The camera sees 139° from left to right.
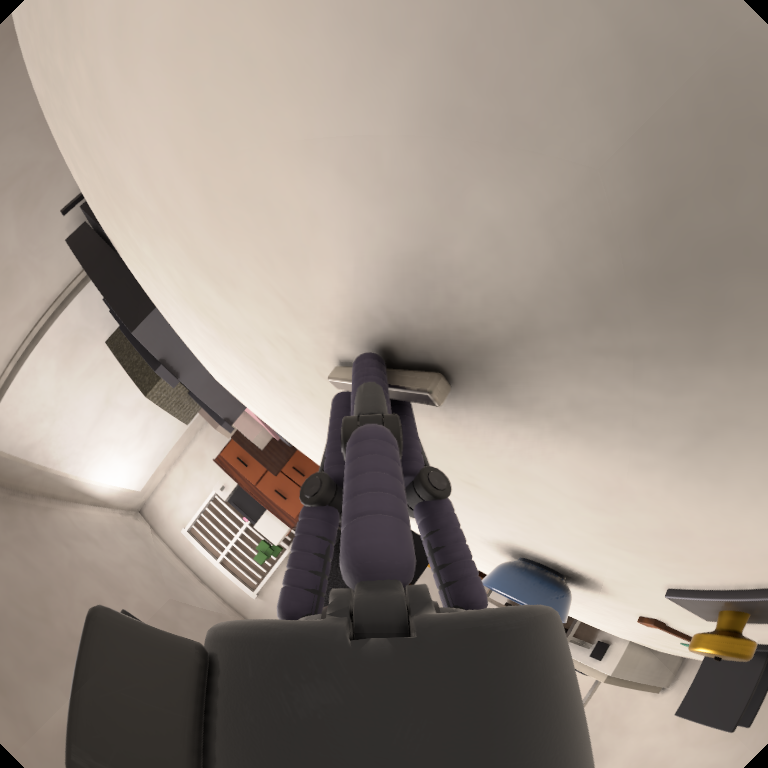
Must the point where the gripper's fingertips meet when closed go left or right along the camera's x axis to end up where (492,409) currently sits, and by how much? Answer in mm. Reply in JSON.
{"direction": "right", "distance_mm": 45}

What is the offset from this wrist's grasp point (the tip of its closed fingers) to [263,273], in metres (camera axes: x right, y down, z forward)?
(-0.052, -0.061, 0.004)

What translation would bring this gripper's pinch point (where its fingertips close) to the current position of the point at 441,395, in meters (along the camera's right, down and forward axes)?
(0.026, -0.005, -0.020)

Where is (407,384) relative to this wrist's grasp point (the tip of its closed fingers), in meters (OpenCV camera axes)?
(0.014, -0.009, -0.014)

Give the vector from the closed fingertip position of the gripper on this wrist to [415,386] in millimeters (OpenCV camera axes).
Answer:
(17, -8, -17)

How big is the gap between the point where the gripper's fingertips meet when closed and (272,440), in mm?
2768

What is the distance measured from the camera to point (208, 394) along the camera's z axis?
4.516 feet

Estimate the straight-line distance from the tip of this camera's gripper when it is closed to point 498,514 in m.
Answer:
0.154

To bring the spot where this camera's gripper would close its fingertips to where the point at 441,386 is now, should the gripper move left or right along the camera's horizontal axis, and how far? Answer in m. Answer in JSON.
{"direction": "right", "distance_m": 0.026}

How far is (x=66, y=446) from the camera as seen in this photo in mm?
1604

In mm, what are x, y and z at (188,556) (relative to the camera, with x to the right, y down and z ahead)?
(-2386, 2106, 2959)

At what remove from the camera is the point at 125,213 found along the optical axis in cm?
20.7

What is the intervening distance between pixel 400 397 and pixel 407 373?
0.034 ft

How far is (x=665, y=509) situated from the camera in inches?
3.29

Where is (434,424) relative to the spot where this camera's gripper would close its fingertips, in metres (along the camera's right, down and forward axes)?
(0.030, 0.011, 0.023)

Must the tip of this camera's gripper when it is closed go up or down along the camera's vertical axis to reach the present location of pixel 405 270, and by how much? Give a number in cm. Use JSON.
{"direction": "up", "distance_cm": 4.0}

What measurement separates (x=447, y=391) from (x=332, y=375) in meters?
0.070

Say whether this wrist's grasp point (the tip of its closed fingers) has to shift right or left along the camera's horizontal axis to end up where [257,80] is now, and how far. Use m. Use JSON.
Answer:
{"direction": "left", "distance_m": 0.027}

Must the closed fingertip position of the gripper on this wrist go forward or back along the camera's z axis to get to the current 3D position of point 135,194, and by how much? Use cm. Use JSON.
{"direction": "forward", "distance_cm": 2.3}
